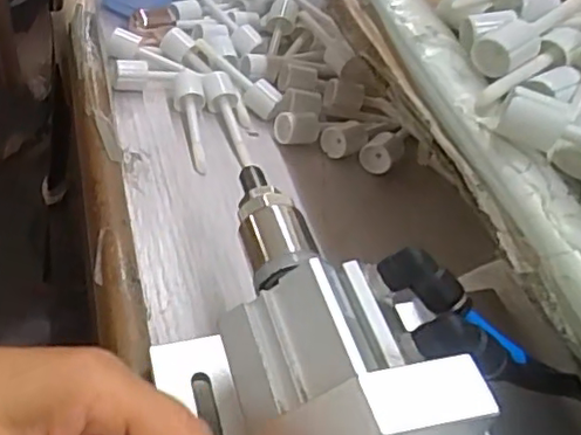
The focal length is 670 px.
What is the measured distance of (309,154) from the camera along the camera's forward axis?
1.469 ft

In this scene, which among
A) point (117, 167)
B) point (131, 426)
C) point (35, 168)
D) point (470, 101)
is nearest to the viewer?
point (131, 426)

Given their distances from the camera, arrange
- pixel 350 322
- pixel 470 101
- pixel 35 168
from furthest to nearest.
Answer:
pixel 35 168 > pixel 470 101 > pixel 350 322

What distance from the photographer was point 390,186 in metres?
0.45

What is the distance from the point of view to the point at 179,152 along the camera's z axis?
1.365ft

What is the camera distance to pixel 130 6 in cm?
48.0

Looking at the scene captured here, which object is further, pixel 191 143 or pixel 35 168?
pixel 35 168

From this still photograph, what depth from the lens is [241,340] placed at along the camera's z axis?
0.26 metres

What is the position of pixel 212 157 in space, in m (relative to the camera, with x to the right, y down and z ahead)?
(-0.049, -0.038, 0.417)

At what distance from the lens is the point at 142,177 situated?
1.299 ft

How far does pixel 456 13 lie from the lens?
0.36m

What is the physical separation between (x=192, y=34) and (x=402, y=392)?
0.33 meters

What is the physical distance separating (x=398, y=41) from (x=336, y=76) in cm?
12.4

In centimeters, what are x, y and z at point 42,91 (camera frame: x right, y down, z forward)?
(-56.1, -28.5, 143.3)

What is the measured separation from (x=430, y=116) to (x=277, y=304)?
0.12 meters

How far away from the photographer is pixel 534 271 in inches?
10.78

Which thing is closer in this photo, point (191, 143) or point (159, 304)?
point (159, 304)

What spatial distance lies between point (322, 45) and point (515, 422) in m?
0.29

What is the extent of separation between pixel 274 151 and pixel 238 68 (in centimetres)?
6.9

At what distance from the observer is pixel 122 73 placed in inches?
16.79

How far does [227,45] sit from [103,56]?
89 mm

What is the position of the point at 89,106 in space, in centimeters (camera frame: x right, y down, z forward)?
(-12.6, -7.0, 40.5)
